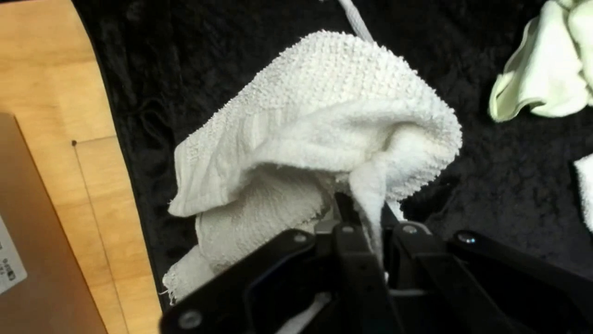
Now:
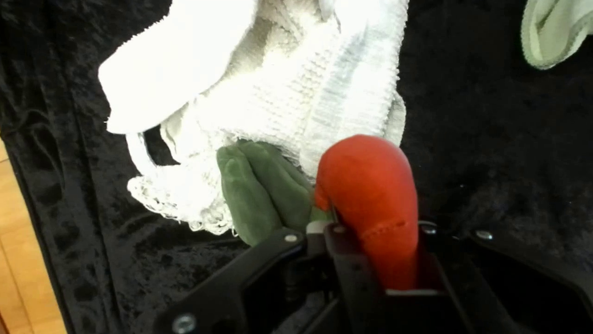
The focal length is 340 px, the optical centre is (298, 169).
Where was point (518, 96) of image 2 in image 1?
[481, 133]
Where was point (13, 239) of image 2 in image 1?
[106, 206]
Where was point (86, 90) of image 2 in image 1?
[198, 89]
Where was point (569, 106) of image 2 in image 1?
[504, 142]
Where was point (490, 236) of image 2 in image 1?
on the gripper
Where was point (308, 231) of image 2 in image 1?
on the gripper
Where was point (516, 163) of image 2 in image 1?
[477, 171]
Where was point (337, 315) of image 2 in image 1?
on the gripper
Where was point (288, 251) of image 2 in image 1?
on the gripper
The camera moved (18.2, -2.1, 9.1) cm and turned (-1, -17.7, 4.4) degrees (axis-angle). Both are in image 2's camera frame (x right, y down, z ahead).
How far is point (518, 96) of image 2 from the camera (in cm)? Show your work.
In image 1: (481, 133)
Lens distortion: small
Corrected for the turn = (481, 133) rotated by (1, 17.7, -4.4) degrees = (646, 94)
Parallax in x = 646 − 518 = 128 px
Pixels from centre = 646 − 298 = 348 px
Depth = (focal length × move right − pixels from centre × move ahead) ÷ parallax = (340 × 18.2 − 348 × 9.1) ÷ 128 = (6188 − 3166.8) ÷ 128 = 3021.2 ÷ 128 = 23.6 cm
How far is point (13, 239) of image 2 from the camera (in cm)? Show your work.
In image 1: (106, 206)
Lens distortion: small
Corrected for the turn = (106, 206) rotated by (1, 17.7, -4.4) degrees = (230, 205)
Parallax in x = 230 − 13 = 217 px
Pixels from centre = 230 − 298 = -68 px
Depth = (focal length × move right − pixels from centre × move ahead) ÷ parallax = (340 × 18.2 − (-68) × 9.1) ÷ 217 = (6188 − (-618.8)) ÷ 217 = 6806.8 ÷ 217 = 31.4 cm
